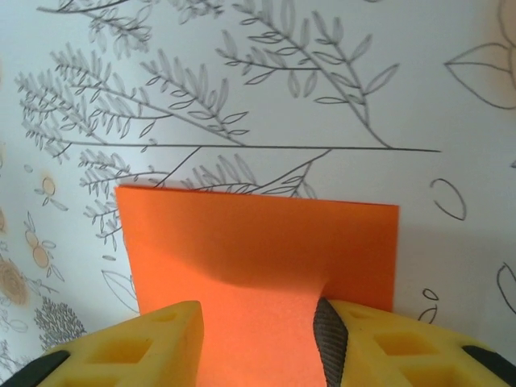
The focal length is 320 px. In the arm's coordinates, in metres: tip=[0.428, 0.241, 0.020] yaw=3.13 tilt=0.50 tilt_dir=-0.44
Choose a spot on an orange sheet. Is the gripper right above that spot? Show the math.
Orange sheet: at (259, 258)
Where the gripper would land: (272, 302)
Error right in the image: about -0.004 m
Error up in the image: about 0.015 m
Image right, in the arm's axes = (cos(yaw), sin(yaw)) = (cos(3.13), sin(3.13)) = (-1.000, 0.012)
Image up, in the arm's axes = (-sin(yaw), cos(yaw)) = (-0.012, -1.000)
Move = error right * image right + error up * image up = -0.004 * (-1.000, 0.012) + 0.015 * (-0.012, -1.000) = (0.004, -0.015) m
Goal = tip + move = (0.428, 0.241) + (0.004, -0.015) = (0.432, 0.226) m
Length of the move = sqrt(0.004^2 + (-0.015)^2) = 0.016 m
Lined up (within 0.02 m)? 0.016 < 0.02, so yes
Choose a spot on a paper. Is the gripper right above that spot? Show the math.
Paper: at (369, 101)
Where the gripper would land: (272, 302)
Error right in the image: about 0.025 m
Error up in the image: about 0.060 m
Image right, in the arm's axes = (cos(yaw), sin(yaw)) = (cos(3.13), sin(3.13)) = (-1.000, 0.012)
Image up, in the arm's axes = (-sin(yaw), cos(yaw)) = (-0.012, -1.000)
Move = error right * image right + error up * image up = 0.025 * (-1.000, 0.012) + 0.060 * (-0.012, -1.000) = (-0.026, -0.060) m
Goal = tip + move = (0.428, 0.241) + (-0.026, -0.060) = (0.402, 0.181) m
Length of the move = sqrt((-0.026)^2 + (-0.060)^2) = 0.065 m
Lined up (within 0.02 m)? 0.065 >= 0.02, so no
